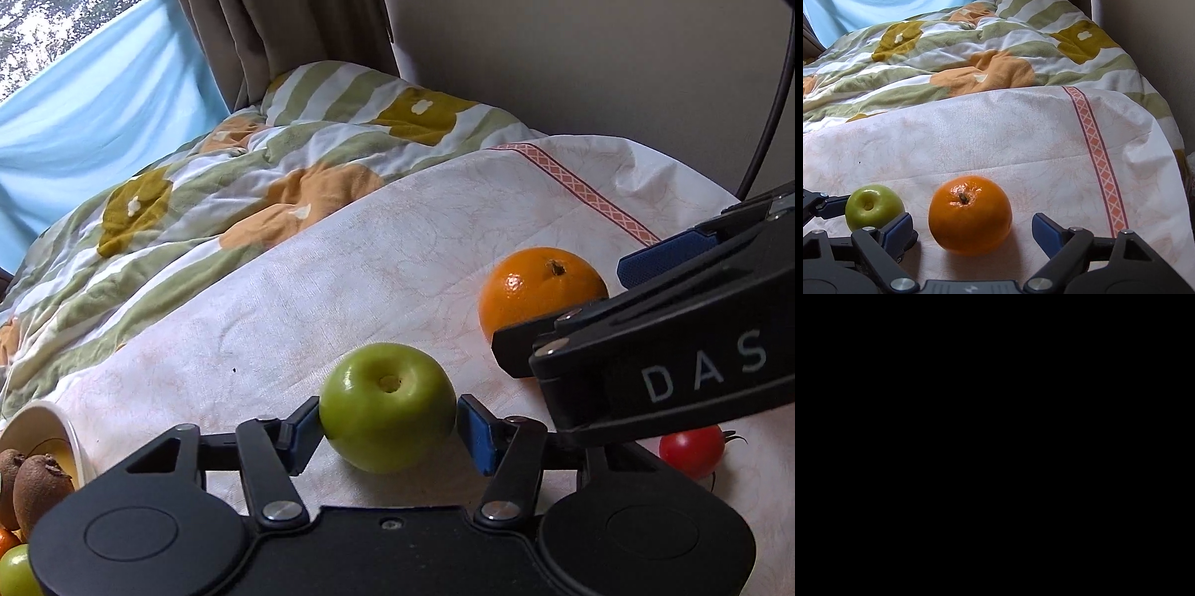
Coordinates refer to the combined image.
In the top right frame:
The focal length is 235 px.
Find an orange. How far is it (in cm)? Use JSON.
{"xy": [970, 216], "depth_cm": 14.8}
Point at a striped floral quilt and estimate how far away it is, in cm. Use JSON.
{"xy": [967, 46], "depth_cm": 66.9}
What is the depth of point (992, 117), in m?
0.258
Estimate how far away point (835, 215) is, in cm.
17.3
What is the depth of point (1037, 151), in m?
0.220
